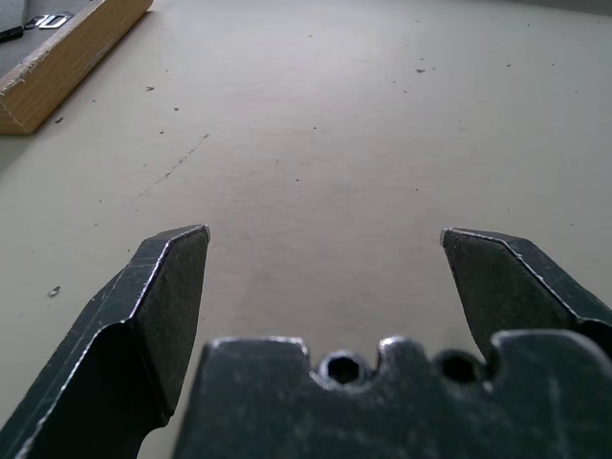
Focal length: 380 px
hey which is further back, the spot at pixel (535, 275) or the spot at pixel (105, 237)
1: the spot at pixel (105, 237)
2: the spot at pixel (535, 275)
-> 1
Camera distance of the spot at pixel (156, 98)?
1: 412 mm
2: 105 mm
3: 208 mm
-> 3
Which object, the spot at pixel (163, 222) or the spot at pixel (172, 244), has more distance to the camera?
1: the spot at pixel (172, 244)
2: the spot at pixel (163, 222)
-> 2
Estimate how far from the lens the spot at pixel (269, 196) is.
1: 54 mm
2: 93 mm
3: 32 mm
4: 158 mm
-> 4
